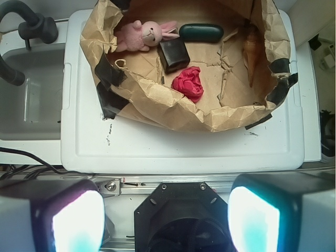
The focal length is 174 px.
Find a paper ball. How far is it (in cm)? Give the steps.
Position in the image: (189, 82)
Edges: (179, 74), (203, 90)
Size in pixels = √((203 − 179)² + (90 − 74)²) = 29 px
Actual size ≈ 4.6 cm
Distance from the camera = focal length × actual size ÷ size in pixels = 174 × 4.6 ÷ 29 = 27.6 cm
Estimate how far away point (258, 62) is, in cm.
27.5
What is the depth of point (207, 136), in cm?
28.7
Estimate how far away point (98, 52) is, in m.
0.186
